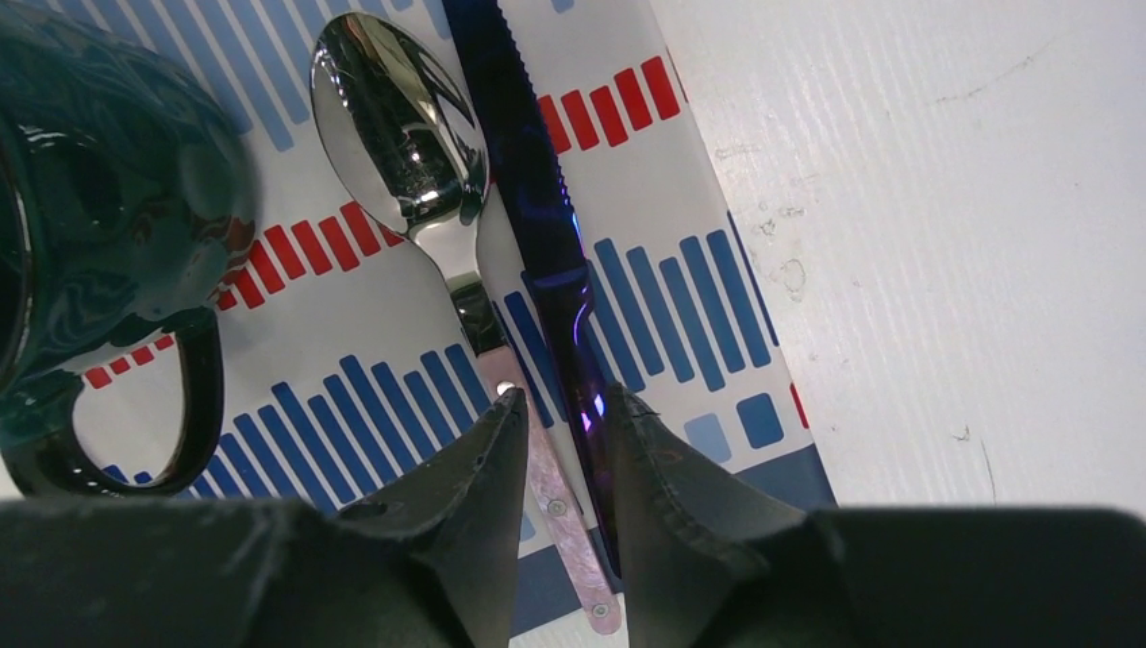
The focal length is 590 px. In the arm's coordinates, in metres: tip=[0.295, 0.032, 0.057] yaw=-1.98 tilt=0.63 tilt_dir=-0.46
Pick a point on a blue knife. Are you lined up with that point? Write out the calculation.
Blue knife: at (541, 231)
Going straight down, the gripper lands at: (566, 355)
Gap right in the picture ≈ -0.007 m
Gap up in the picture ≈ 0.038 m
Picture right, in the arm's axes = (cos(yaw), sin(yaw)) = (cos(-1.98), sin(-1.98)) = (-0.398, -0.917)
Picture up, in the arm's axes = (-sin(yaw), cos(yaw)) = (0.917, -0.398)
Move = gap right × picture right + gap up × picture up = -0.007 × (-0.398, -0.917) + 0.038 × (0.917, -0.398) = (0.038, -0.009) m
Target = tip + move = (0.295, 0.032) + (0.038, -0.009) = (0.333, 0.023) m
Length of the move = √(0.038² + (-0.009)²) = 0.039 m
Lined up (within 0.02 m)? 0.039 ≥ 0.02, so no
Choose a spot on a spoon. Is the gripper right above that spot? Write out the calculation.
Spoon: at (399, 115)
Going straight down, the gripper lands at: (566, 355)
Gap right in the picture ≈ -0.042 m
Gap up in the picture ≈ 0.070 m
Picture right, in the arm's axes = (cos(yaw), sin(yaw)) = (cos(-1.98), sin(-1.98)) = (-0.398, -0.917)
Picture up, in the arm's axes = (-sin(yaw), cos(yaw)) = (0.917, -0.398)
Move = gap right × picture right + gap up × picture up = -0.042 × (-0.398, -0.917) + 0.070 × (0.917, -0.398) = (0.081, 0.011) m
Target = tip + move = (0.295, 0.032) + (0.081, 0.011) = (0.376, 0.043) m
Length of the move = √(0.081² + 0.011²) = 0.082 m
Lined up (within 0.02 m)? 0.082 ≥ 0.02, so no
